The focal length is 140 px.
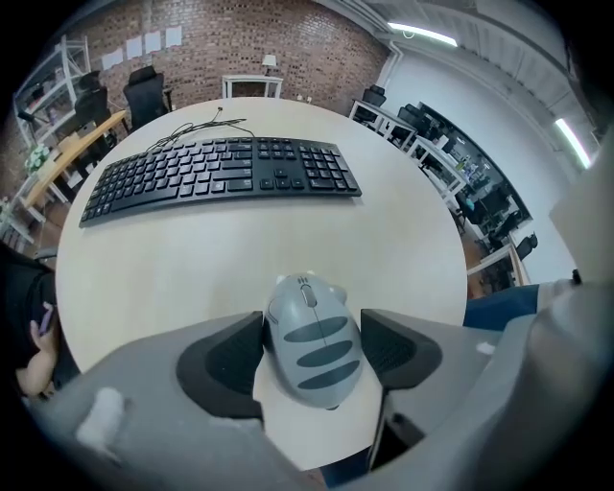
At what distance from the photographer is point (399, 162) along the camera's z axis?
386 mm

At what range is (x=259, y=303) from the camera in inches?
4.44

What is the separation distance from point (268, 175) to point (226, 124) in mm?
241

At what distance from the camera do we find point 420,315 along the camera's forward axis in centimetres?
14.7

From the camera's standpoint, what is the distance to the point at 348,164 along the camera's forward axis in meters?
0.271

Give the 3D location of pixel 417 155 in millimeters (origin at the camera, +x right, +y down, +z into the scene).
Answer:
(2070, -1652, 2201)

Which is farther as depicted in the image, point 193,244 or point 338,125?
point 338,125

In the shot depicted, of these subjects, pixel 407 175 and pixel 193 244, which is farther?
pixel 407 175

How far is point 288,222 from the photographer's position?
15.8 cm

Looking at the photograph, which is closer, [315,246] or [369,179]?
[315,246]

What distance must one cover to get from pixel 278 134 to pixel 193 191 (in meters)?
0.232

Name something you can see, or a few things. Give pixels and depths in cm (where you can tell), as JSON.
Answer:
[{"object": "keyboard", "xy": [221, 171], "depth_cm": 15.1}, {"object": "mouse", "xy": [309, 331]}]

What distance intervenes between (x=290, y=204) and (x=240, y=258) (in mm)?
85

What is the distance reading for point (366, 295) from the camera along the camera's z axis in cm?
14.1

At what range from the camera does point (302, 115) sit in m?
0.396

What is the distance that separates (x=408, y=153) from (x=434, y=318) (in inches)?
78.22

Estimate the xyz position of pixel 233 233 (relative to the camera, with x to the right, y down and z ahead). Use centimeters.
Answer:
(-7.7, -0.8, 13.6)

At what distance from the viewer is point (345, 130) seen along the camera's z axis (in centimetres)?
40.6
